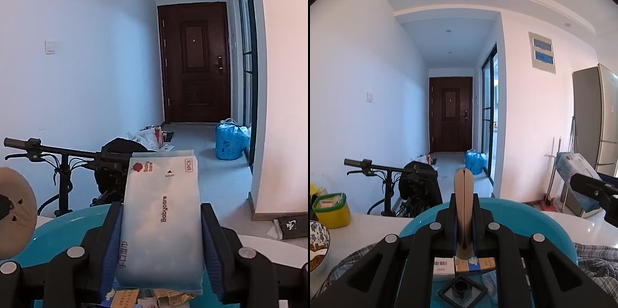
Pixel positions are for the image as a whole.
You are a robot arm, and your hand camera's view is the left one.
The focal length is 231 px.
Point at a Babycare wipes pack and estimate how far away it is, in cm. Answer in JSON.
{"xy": [161, 218], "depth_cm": 10.6}
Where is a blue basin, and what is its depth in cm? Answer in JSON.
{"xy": [57, 229], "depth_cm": 35.4}
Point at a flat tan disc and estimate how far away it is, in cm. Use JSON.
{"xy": [0, 184], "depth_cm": 15.8}
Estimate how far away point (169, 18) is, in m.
3.614
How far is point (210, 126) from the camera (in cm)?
391.6
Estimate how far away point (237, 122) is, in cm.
323.5
